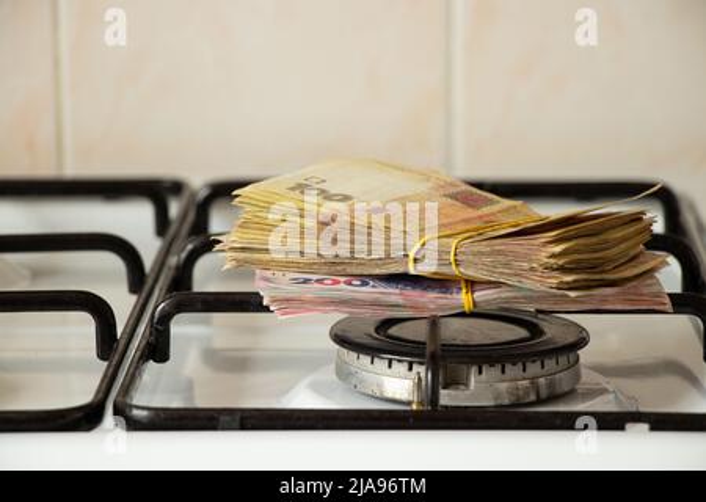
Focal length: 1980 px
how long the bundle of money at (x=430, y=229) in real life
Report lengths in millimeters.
150

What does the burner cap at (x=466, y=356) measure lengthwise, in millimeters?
78

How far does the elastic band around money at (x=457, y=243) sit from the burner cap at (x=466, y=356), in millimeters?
61

